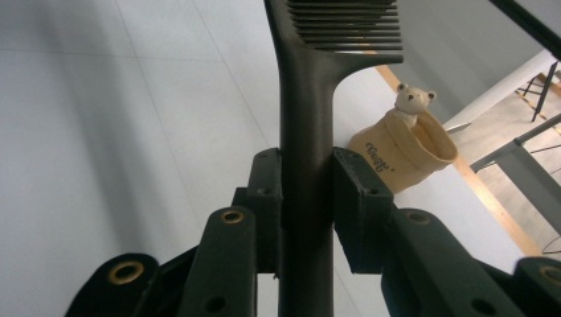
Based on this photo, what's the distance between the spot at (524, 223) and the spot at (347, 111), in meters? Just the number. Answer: 2.006
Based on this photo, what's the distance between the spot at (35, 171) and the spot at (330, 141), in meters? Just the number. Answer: 0.190
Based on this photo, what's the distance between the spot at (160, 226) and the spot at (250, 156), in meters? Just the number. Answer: 0.101
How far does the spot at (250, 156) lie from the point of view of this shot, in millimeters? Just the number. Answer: 264
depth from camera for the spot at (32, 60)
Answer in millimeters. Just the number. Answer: 219
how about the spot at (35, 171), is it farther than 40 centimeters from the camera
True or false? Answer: False
